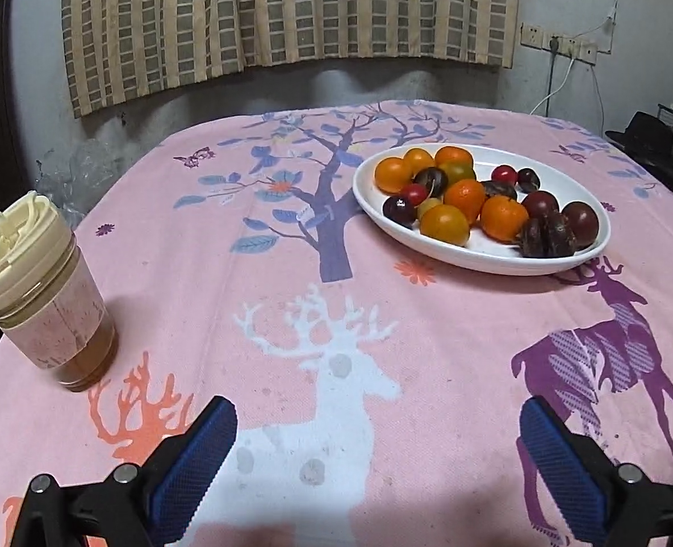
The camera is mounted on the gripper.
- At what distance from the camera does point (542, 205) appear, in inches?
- The depth is 10 in.
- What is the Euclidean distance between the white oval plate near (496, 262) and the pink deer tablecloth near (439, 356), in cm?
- They're about 8 cm apart.
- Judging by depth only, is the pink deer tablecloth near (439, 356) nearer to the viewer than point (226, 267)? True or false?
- true
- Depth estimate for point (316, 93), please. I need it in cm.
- 99 cm from the camera.
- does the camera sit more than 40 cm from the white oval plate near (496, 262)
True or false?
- false
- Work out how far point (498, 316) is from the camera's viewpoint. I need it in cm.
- Around 22 cm.
